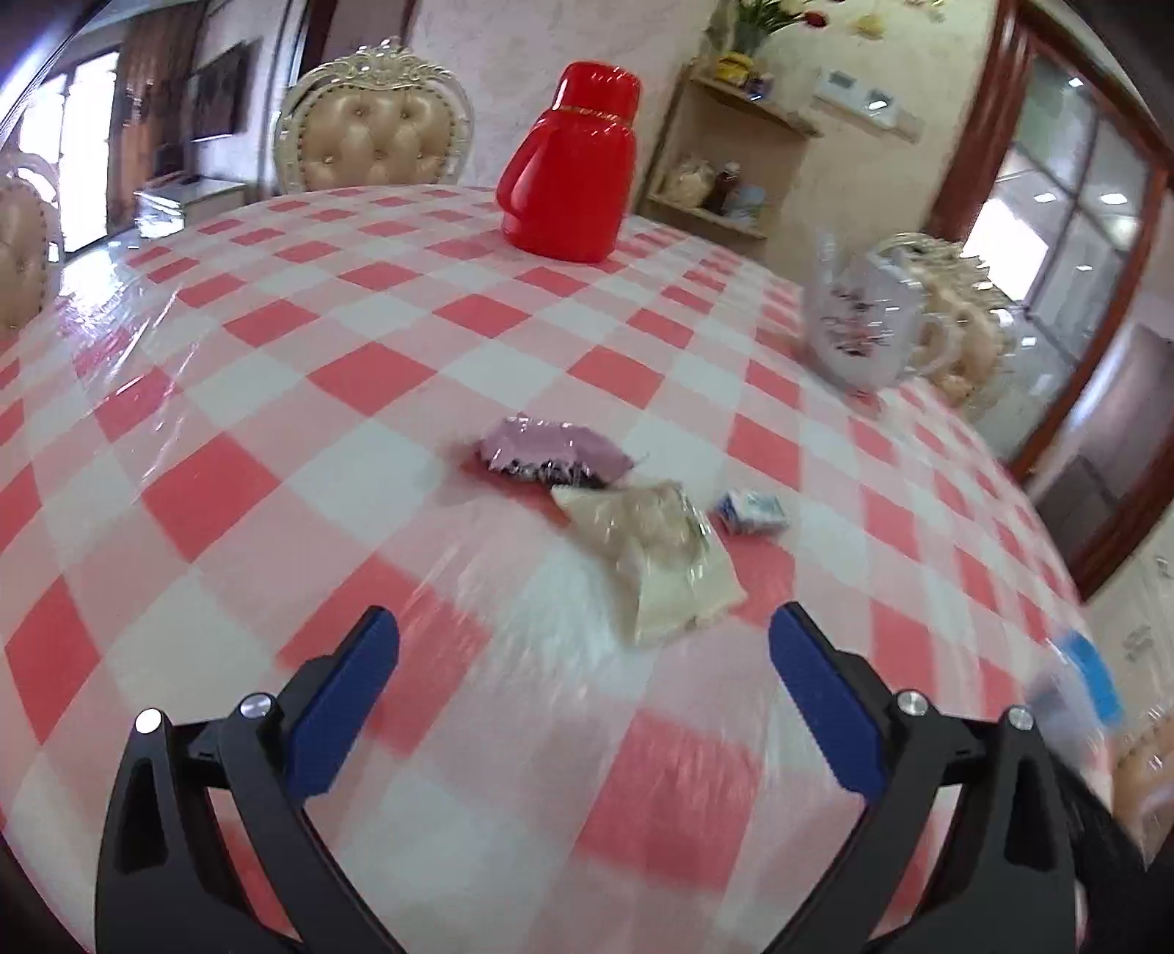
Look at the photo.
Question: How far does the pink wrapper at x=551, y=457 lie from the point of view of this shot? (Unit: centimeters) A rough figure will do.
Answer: Looks like 20 centimeters.

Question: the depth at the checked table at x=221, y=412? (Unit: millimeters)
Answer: I'd estimate 178 millimeters.

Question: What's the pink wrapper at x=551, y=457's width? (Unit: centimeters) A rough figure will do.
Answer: Looks like 3 centimeters.

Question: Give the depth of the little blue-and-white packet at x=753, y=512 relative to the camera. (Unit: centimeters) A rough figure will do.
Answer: Roughly 22 centimeters from the viewpoint.

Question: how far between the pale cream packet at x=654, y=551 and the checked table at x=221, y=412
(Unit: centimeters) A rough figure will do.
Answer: roughly 23 centimeters

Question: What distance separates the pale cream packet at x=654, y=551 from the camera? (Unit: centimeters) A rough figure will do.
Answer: I'd estimate 18 centimeters.

